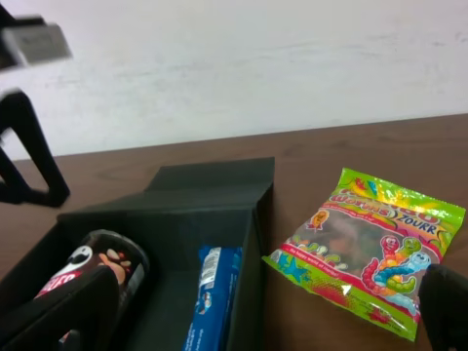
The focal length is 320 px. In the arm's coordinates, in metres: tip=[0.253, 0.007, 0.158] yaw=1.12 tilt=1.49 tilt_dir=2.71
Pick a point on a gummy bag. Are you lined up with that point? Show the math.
Gummy bag: at (357, 254)
Going straight down, the gripper lands: below the picture
Gap right in the picture ≈ 0.062 m
Gap up in the picture ≈ 0.151 m
Picture right, in the arm's axes = (cos(yaw), sin(yaw)) = (cos(1.12), sin(1.12)) = (0.436, 0.900)
Picture up, in the arm's axes = (-sin(yaw), cos(yaw)) = (-0.900, 0.436)
Move = gap right × picture right + gap up × picture up = 0.062 × (0.436, 0.900) + 0.151 × (-0.900, 0.436) = (-0.109, 0.122) m
New position = tip + move = (0.253, 0.007) + (-0.109, 0.122) = (0.144, 0.129) m
Length of the move = √((-0.109)² + 0.122²) = 0.164 m
Lined up (within 0.02 m)? 0.164 ≥ 0.02, so no
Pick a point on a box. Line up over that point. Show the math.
Box: at (201, 206)
Going straight down, the gripper lands: below the picture
Gap right in the picture ≈ -0.073 m
Gap up in the picture ≈ 0.174 m
Picture right, in the arm's axes = (cos(yaw), sin(yaw)) = (cos(1.12), sin(1.12)) = (0.436, 0.900)
Picture up, in the arm's axes = (-sin(yaw), cos(yaw)) = (-0.900, 0.436)
Move = gap right × picture right + gap up × picture up = -0.073 × (0.436, 0.900) + 0.174 × (-0.900, 0.436) = (-0.188, 0.010) m
New position = tip + move = (0.253, 0.007) + (-0.188, 0.010) = (0.065, 0.017) m
Length of the move = √((-0.188)² + 0.010²) = 0.188 m
Already lined up (within 0.02 m)? 0.188 ≥ 0.02, so no
